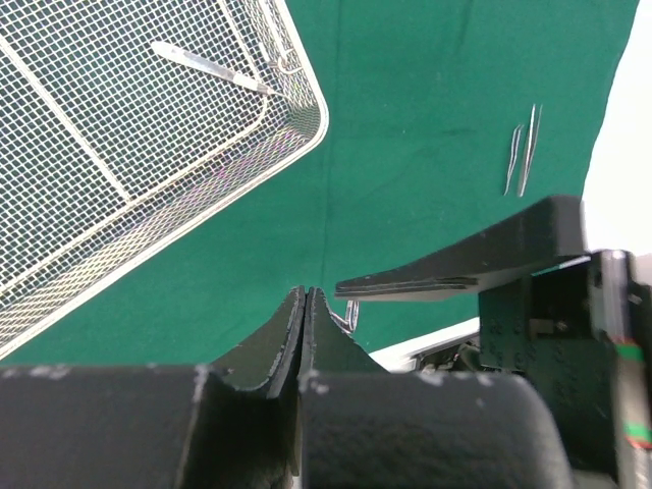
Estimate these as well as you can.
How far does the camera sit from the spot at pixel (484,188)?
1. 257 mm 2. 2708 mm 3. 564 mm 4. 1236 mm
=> 3
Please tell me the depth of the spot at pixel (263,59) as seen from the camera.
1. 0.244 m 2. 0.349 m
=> 2
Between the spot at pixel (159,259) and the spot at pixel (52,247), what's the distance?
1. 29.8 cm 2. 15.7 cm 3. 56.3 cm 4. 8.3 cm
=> 4
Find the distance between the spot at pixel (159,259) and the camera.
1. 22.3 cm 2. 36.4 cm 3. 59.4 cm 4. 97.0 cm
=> 2
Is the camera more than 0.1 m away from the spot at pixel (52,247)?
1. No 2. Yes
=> 2
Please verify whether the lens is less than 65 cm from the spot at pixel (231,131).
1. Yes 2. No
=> 1
